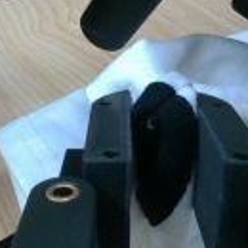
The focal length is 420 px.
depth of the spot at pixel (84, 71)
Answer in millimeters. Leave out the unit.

278

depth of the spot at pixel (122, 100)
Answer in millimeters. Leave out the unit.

101

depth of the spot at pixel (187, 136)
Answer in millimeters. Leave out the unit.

92

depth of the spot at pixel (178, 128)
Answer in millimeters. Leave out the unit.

92

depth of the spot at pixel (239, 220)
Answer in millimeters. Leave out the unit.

76

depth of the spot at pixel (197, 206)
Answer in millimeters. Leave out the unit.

92

